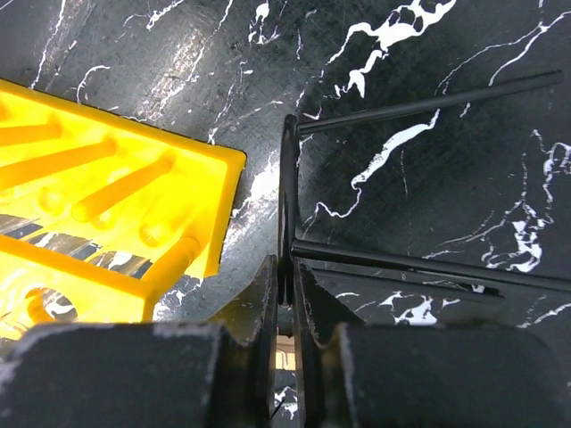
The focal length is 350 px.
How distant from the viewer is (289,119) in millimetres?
175

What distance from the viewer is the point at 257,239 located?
0.208m

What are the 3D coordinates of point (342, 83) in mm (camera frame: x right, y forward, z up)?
(27, 174, 67)

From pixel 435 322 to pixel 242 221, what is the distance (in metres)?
0.132

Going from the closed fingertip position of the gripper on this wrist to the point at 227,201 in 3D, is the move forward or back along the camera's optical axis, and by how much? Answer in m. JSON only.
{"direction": "forward", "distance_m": 0.044}

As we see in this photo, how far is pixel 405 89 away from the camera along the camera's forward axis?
0.172 m

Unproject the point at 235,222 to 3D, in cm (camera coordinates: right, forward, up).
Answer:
(-3.2, 20.7, -0.3)

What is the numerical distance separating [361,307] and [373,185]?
3.03 inches

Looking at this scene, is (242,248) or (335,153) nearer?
(335,153)

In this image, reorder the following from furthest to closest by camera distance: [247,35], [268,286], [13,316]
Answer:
[247,35]
[13,316]
[268,286]

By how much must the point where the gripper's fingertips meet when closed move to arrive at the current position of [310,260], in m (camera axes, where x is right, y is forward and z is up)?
(0.015, 0.058, -0.006)

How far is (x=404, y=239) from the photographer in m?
0.197

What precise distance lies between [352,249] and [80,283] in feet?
0.445

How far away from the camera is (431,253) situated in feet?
0.648

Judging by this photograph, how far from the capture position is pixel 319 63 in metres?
0.173

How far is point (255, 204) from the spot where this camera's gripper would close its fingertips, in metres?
0.061

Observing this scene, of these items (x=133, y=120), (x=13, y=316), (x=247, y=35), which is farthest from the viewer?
(x=133, y=120)

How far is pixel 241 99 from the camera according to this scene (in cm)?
18.3

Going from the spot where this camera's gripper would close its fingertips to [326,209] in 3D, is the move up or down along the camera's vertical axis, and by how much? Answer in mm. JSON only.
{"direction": "up", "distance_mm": 24}

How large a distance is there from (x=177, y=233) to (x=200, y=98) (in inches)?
2.93

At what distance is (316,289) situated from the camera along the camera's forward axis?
0.103m

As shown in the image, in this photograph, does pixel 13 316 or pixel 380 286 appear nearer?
pixel 13 316

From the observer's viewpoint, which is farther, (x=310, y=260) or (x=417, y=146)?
(x=310, y=260)

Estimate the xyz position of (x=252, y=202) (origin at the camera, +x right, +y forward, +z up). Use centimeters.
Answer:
(-2.1, 20.1, 0.9)

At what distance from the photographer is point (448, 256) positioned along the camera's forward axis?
0.645 ft

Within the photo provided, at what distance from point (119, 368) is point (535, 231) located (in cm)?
21.4

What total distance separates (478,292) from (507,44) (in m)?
0.131
